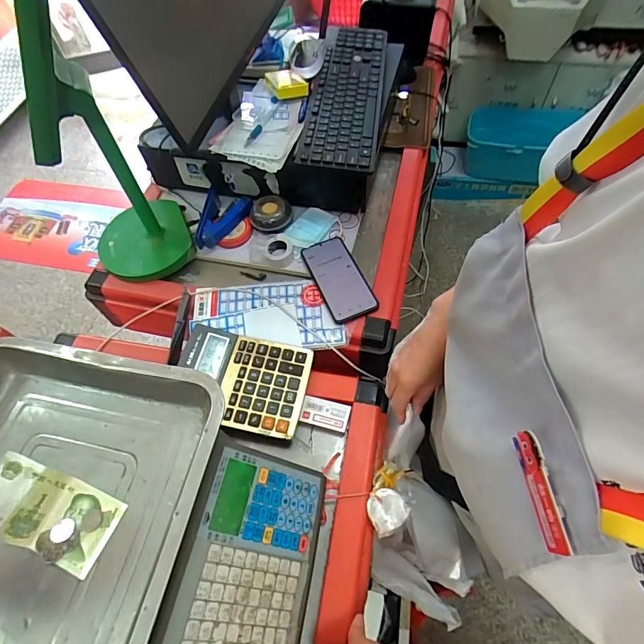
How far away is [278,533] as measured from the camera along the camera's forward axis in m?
0.441

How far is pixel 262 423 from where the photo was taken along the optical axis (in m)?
0.556

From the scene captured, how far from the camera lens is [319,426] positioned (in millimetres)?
571

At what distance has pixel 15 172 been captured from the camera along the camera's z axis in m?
2.003

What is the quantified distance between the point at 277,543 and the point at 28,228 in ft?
6.908

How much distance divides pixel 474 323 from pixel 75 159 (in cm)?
223.9

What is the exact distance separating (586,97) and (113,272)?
5.523 ft

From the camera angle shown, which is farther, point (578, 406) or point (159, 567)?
point (159, 567)

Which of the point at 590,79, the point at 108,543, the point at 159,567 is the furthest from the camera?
the point at 590,79

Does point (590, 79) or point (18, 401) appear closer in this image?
point (18, 401)

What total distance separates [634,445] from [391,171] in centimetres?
72.2

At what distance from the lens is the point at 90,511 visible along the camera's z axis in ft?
1.221

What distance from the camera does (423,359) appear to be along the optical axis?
47.7cm

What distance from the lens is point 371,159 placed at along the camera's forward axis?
64.8cm

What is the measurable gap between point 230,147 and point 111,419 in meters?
0.476

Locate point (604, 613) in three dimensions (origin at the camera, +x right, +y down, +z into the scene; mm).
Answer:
(160, 166, 232)

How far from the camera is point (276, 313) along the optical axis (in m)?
0.662

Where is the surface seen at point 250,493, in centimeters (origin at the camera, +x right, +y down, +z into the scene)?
(-7.5, 18.1, 43.3)

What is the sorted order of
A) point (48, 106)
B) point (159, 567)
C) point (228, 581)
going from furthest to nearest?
point (48, 106), point (228, 581), point (159, 567)

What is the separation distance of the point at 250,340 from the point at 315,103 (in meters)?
0.425

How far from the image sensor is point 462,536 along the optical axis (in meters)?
0.606

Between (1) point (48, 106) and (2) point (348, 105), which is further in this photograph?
(2) point (348, 105)

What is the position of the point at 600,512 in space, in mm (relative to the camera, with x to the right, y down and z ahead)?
(151, 103, 222)
